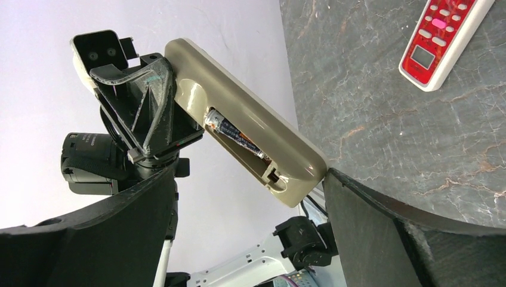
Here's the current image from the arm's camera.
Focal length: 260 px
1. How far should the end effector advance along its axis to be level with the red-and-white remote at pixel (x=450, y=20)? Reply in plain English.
Measured along the approach axis, the fingertips are short of the red-and-white remote at pixel (x=450, y=20) by 155 mm.
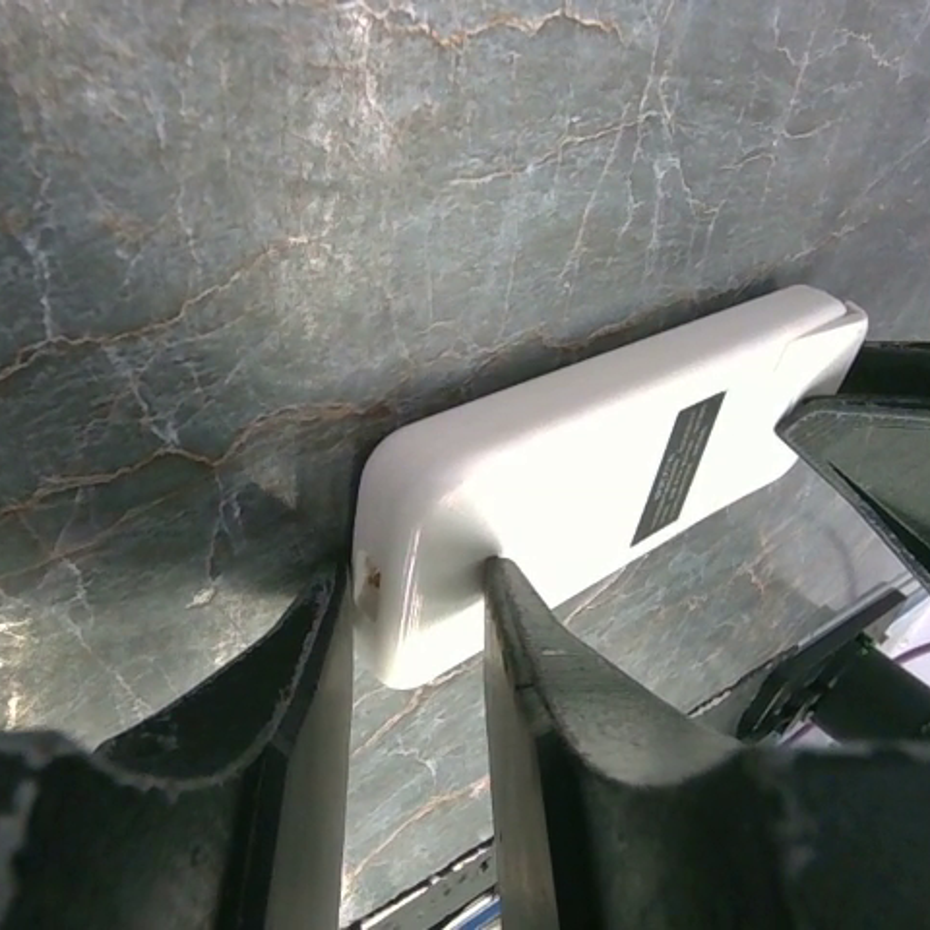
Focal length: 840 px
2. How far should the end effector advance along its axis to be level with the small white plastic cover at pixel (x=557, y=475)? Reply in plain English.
Measured along the approach axis, the fingertips are short of the small white plastic cover at pixel (x=557, y=475) by 12 mm.
